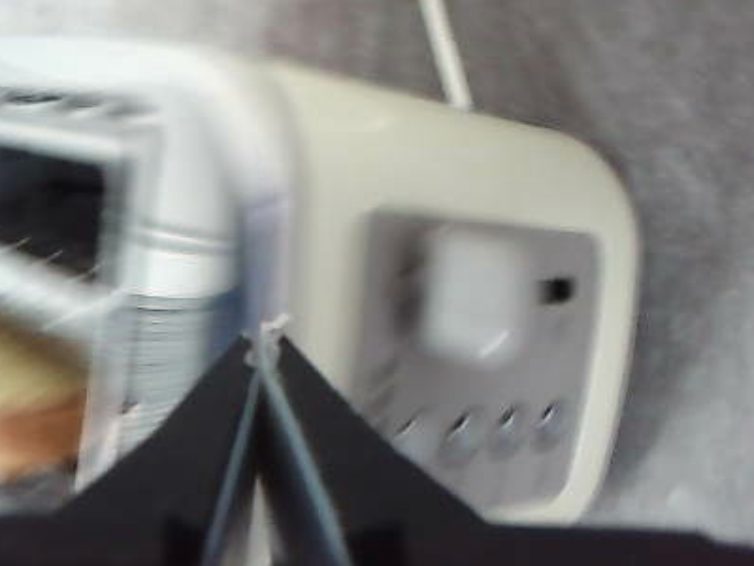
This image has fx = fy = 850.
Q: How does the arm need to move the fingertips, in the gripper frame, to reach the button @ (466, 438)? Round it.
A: Right by 5 cm, down by 7 cm and forward by 7 cm.
